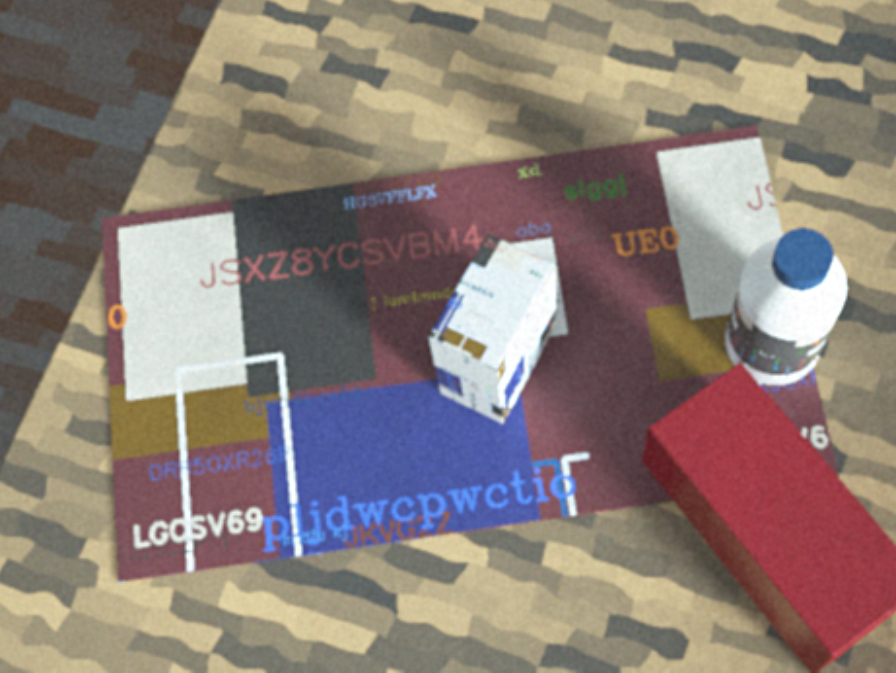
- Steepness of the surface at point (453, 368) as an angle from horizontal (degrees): 90 deg
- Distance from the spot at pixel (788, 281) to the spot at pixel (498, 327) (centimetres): 15 cm
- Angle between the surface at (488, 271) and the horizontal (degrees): 0 deg
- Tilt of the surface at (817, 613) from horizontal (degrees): 1 deg
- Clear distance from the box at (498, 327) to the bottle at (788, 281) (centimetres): 10 cm
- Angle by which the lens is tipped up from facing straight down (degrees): 22 deg
